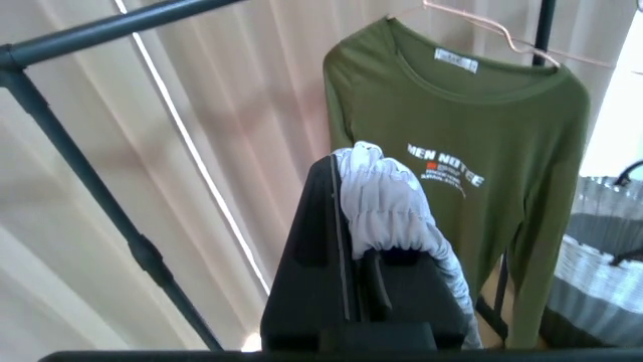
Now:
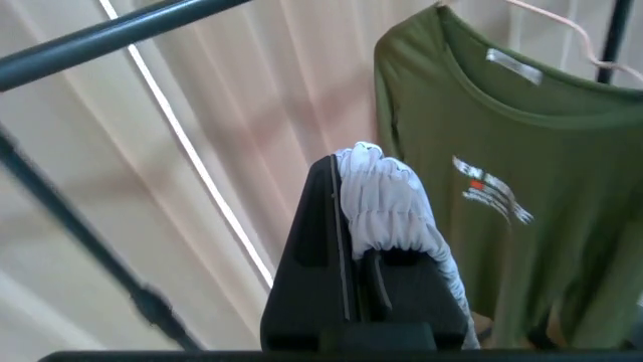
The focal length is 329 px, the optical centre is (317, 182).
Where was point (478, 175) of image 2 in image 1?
[432, 157]
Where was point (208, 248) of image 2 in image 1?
[196, 224]
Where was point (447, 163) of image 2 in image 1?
[403, 151]
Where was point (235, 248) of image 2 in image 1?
[221, 225]
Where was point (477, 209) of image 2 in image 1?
[434, 187]
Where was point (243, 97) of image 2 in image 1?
[233, 85]
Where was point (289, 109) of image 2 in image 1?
[274, 98]
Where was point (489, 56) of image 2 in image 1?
[436, 56]
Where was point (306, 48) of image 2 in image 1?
[291, 45]
